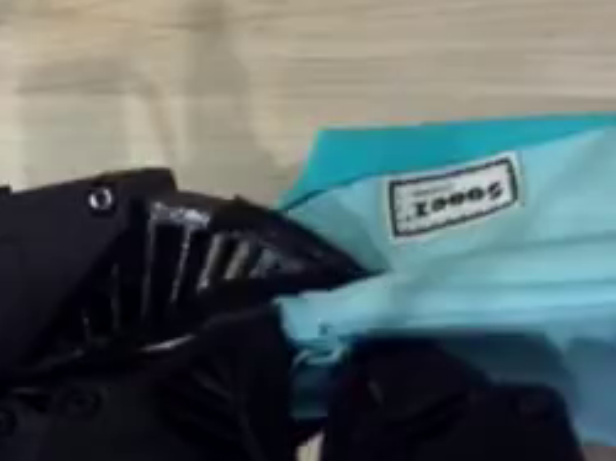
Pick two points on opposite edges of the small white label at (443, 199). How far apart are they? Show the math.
True size ~ 3.1 cm
Edge pixels: (385, 211), (518, 184)
Apparent size = sqrt((518 - 385)**2 + (211 - 184)**2) = 136 px
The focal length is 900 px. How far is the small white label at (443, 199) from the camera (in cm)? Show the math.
Distance from the camera = focal length * true size / apparent size = 900 * 3.1 / 136 = 20.5 cm
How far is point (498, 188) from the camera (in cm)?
21.0
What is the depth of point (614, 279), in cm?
18.8
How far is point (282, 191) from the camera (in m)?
0.344
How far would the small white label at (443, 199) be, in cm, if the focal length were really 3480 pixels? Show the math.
Distance from the camera = focal length * true size / apparent size = 3480 * 3.1 / 136 = 79.3 cm
